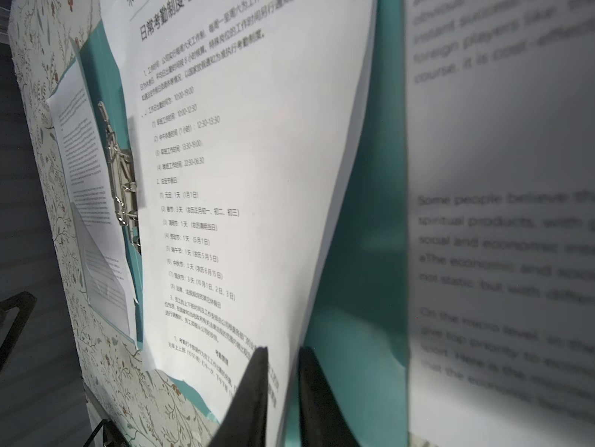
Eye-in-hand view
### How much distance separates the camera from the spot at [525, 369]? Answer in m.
0.080 m

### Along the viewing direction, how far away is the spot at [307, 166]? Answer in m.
0.105 m

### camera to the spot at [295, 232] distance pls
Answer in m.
0.114 m

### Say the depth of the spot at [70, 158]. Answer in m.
0.330 m

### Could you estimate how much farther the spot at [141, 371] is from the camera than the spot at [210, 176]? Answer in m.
0.158 m

